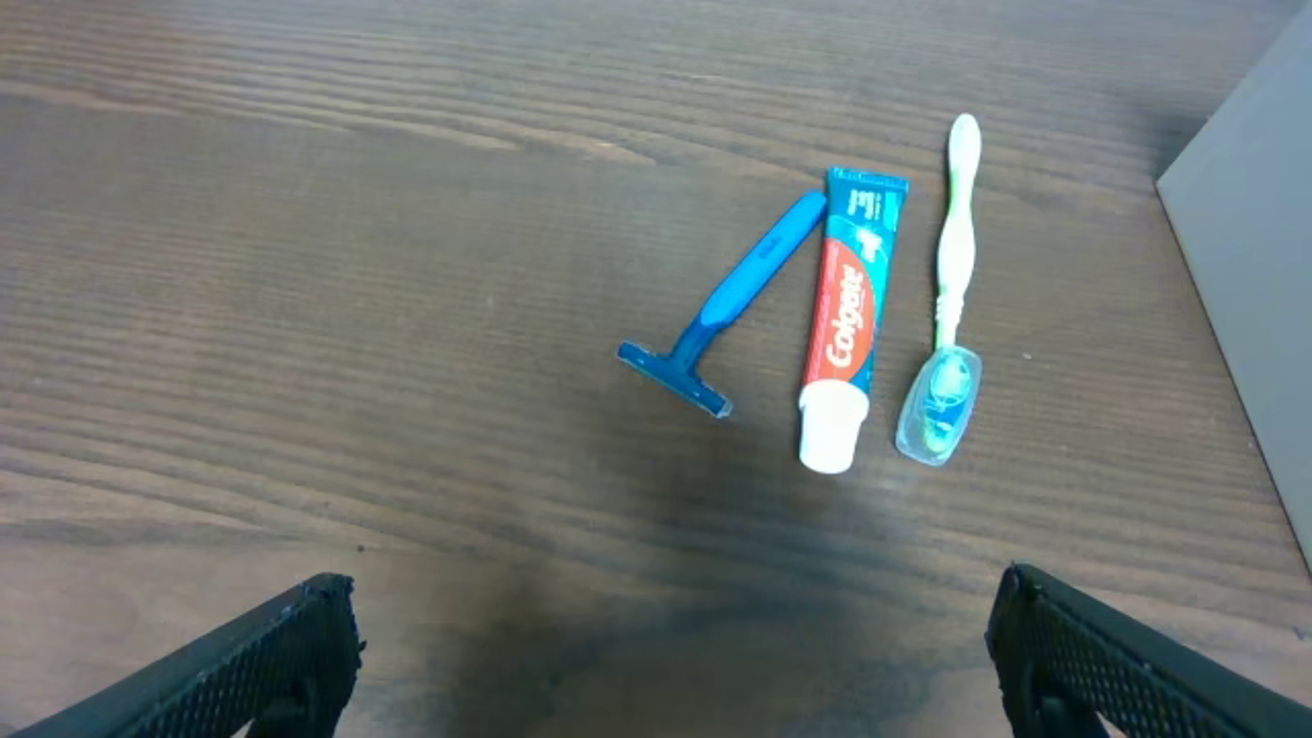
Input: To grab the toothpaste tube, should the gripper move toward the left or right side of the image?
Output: right
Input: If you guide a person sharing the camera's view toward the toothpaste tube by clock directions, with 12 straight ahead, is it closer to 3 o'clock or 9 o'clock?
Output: 3 o'clock
